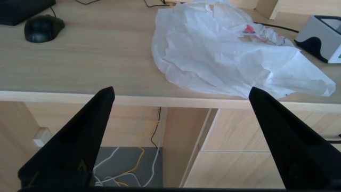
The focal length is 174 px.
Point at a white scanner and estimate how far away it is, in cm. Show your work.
Pixel: (319, 35)
Opposite edges: (317, 15), (317, 58)
Apparent span = 58 - 15 = 43 px
True span ≈ 10.6 cm
Depth = focal length × true span / apparent span = 174 × 10.6 / 43 = 42.9 cm
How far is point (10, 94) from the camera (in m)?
0.256
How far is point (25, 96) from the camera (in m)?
0.258
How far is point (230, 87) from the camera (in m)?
0.272
